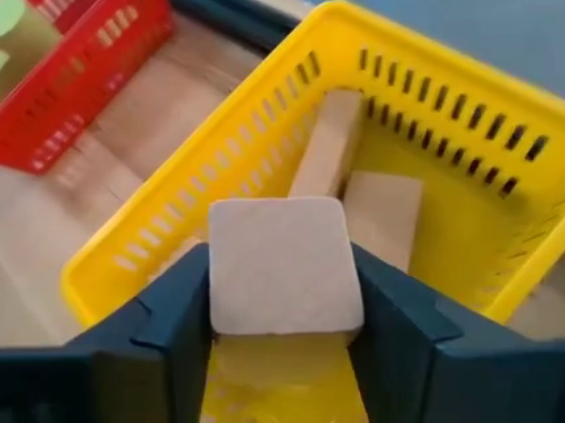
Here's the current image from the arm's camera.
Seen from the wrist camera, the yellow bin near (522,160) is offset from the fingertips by 9.1 cm right.
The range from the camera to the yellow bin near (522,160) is 14.9 cm.
